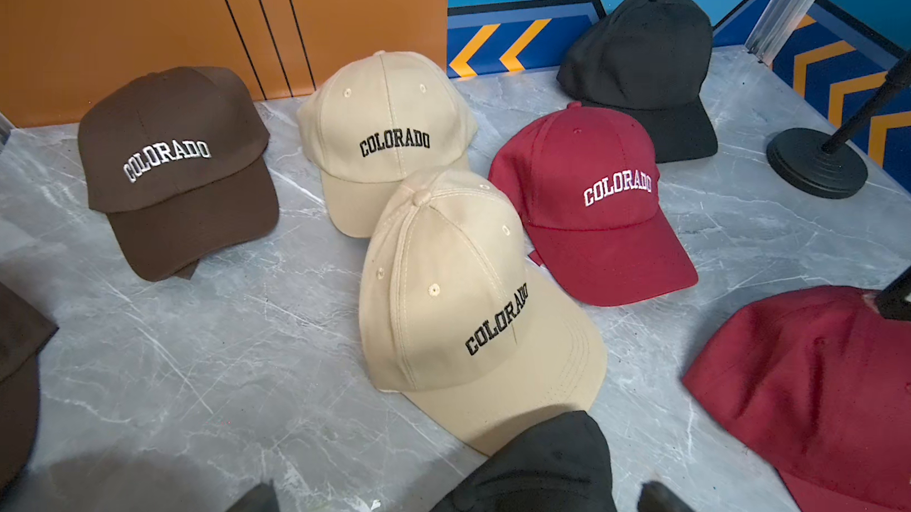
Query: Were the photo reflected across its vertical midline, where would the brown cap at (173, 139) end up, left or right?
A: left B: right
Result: B
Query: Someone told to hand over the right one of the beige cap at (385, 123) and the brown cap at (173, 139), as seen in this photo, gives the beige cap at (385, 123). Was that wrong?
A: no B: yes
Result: A
